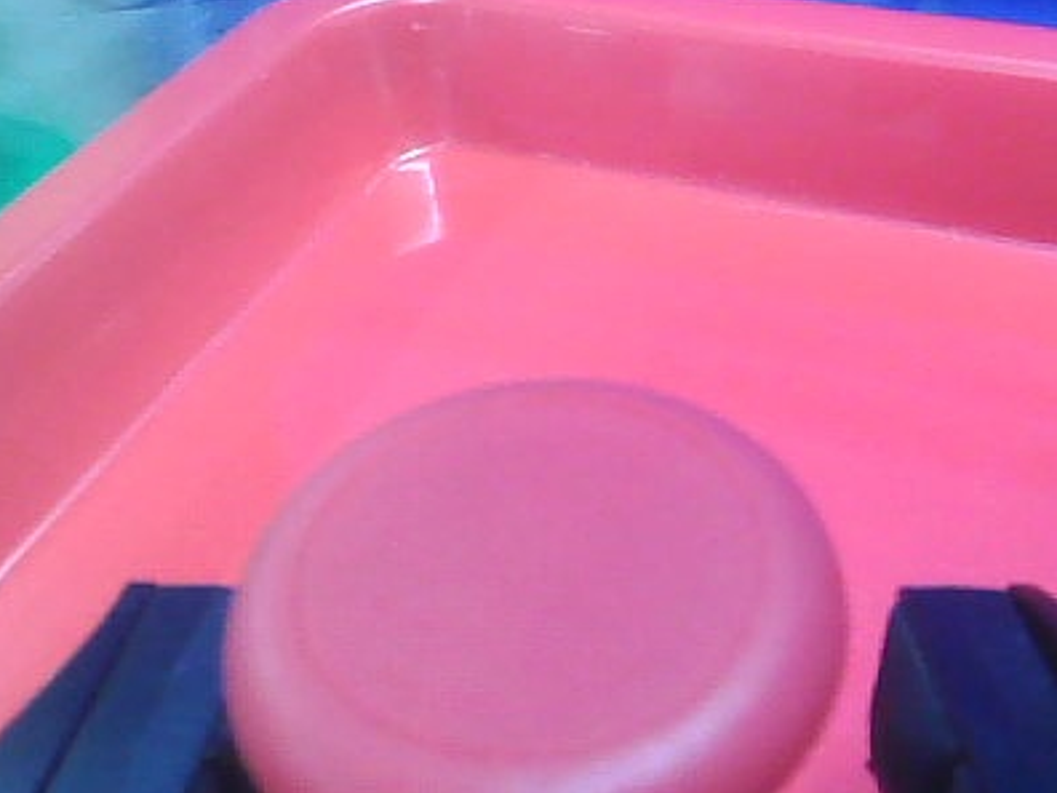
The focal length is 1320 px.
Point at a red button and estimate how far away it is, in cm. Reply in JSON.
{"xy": [540, 626], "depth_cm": 7.5}
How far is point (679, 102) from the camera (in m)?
0.24
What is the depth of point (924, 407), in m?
0.20
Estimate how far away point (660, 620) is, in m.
0.07
